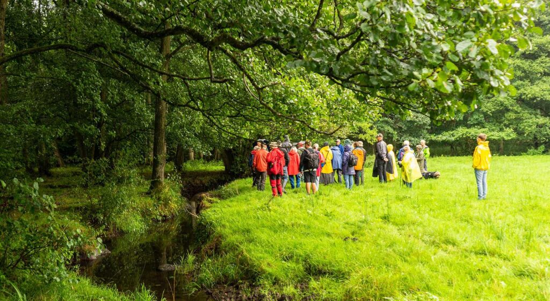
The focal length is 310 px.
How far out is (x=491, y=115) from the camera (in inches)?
1165

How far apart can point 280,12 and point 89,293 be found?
5312mm

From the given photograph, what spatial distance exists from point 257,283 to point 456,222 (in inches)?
181

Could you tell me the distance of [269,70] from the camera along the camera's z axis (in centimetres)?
684

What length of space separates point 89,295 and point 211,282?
7.25 feet

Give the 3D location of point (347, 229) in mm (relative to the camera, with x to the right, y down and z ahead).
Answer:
(1644, 1791, 7121)

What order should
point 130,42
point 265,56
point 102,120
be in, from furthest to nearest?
point 102,120 > point 130,42 > point 265,56

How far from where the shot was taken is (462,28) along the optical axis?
2842 mm

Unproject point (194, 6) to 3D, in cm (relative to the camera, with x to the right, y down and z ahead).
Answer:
(-114, -202, 439)

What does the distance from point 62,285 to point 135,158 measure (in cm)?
860

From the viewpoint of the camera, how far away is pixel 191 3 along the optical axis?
13.3 feet

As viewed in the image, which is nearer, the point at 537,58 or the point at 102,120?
the point at 102,120

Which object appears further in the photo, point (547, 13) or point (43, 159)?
point (547, 13)

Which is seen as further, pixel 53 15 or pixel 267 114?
pixel 53 15

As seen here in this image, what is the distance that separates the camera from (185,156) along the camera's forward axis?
34.2 metres

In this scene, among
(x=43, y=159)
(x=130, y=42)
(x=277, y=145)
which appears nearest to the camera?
(x=277, y=145)

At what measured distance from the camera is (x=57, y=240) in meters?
4.52

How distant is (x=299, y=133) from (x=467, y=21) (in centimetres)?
439

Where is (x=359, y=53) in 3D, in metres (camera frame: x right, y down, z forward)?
(1.15, -1.31, 4.24)

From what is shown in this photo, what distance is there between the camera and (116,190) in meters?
9.46

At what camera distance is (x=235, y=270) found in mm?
6539

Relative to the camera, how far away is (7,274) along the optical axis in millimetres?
4422

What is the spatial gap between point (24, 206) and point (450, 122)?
120 ft
